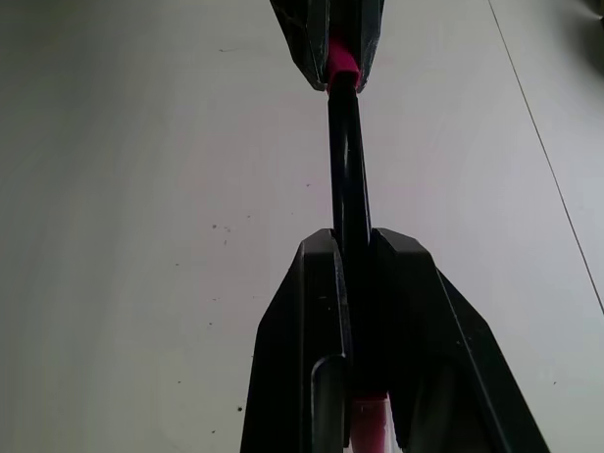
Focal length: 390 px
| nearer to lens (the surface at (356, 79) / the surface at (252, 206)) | The surface at (356, 79). |
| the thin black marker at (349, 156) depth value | 4 inches. |
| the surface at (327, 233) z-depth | 4 inches. |
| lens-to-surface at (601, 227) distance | 12 inches. |
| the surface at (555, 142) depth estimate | 13 inches. |
